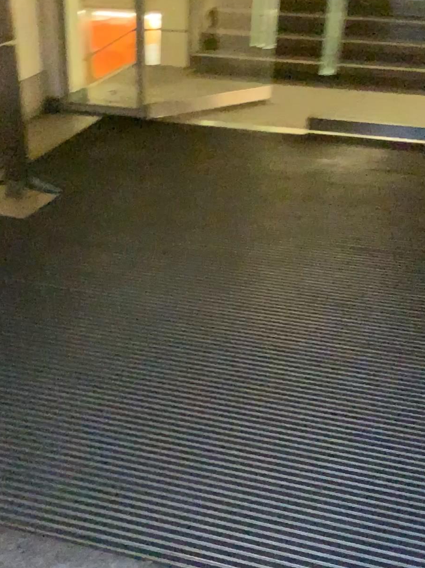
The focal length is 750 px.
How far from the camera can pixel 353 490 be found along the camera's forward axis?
2.18 meters

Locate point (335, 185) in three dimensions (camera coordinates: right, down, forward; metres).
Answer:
(0.73, -0.59, 4.60)

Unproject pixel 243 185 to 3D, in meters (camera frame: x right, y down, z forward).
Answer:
(0.18, -0.58, 4.54)

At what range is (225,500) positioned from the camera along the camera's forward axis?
212cm

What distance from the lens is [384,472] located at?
7.41 feet

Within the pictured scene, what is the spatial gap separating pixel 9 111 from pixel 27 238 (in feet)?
2.82

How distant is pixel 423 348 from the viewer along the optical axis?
293 centimetres

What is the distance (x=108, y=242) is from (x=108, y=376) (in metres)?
1.19

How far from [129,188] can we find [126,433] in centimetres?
229

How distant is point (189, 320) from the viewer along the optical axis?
3.06 m

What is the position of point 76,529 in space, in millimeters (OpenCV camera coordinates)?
(-366, 661, 1975)

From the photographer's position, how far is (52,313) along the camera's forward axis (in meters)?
3.06

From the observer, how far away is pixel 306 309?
3178mm

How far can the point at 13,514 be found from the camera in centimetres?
201

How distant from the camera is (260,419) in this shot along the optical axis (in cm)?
248

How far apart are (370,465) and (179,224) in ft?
6.58
